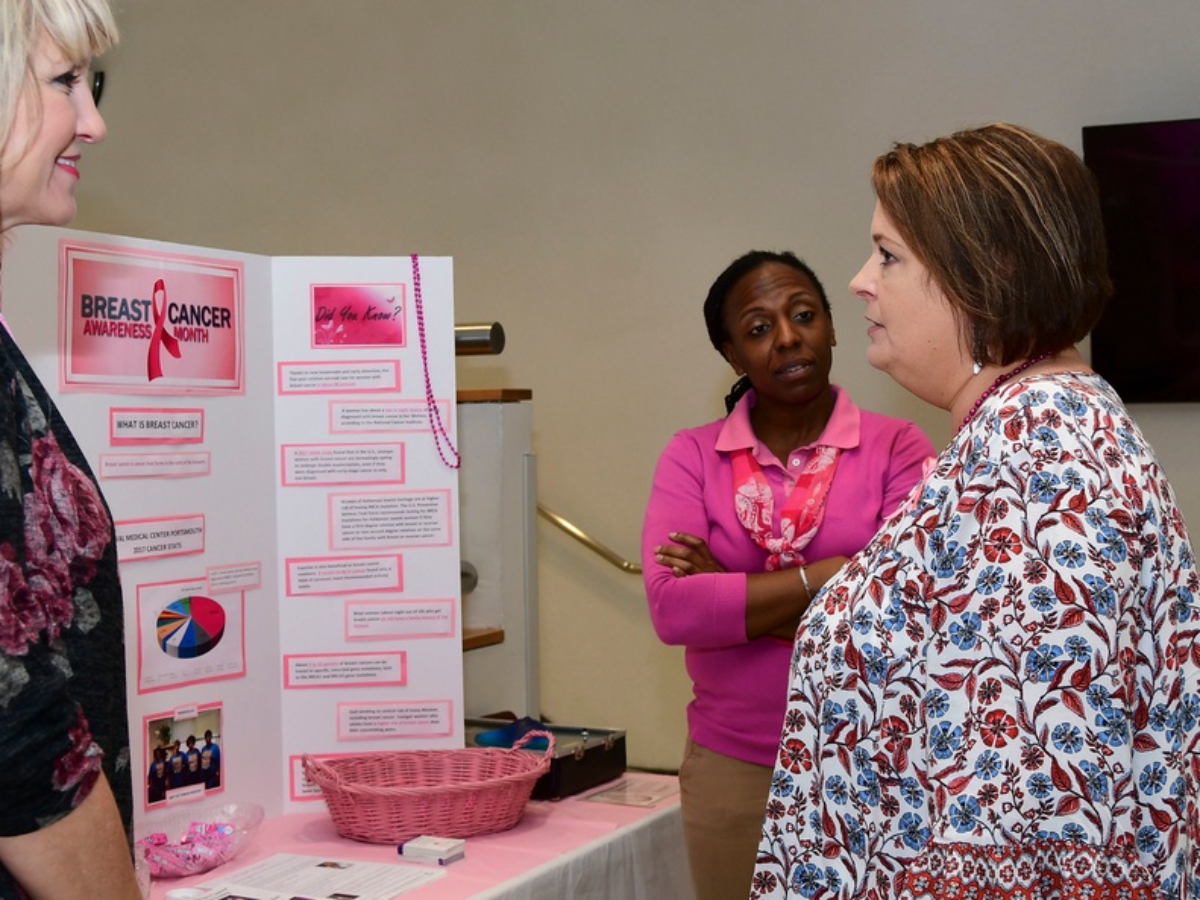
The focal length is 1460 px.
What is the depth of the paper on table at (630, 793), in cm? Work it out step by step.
Edges: (590, 791), (673, 798)
Physical size ≈ 16.6 cm
Size in the image = √((673 - 590)² + (798 - 791)²) = 83 px
Distance = focal length · physical size / size in the image = 1460 · 16.6 / 83 = 292.0 cm
